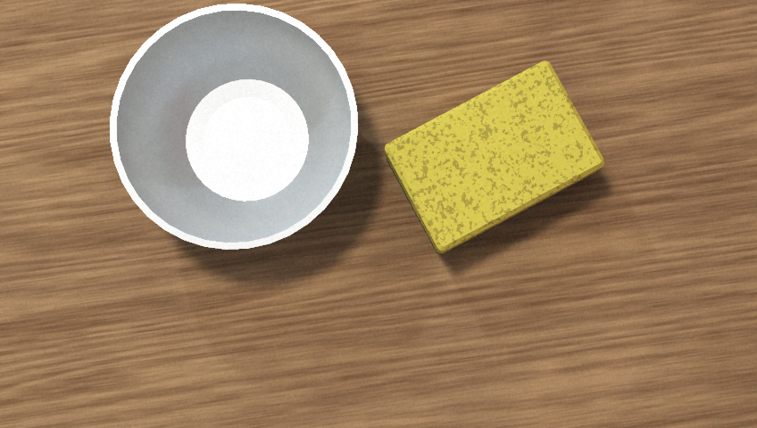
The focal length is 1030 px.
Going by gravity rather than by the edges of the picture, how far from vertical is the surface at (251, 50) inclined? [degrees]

40°

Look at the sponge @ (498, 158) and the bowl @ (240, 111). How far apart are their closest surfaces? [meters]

0.015 metres

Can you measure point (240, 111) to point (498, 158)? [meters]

0.130 metres

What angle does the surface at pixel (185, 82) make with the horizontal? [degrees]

49°

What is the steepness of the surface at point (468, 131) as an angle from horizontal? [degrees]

0°

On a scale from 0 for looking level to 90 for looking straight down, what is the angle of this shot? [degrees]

84°

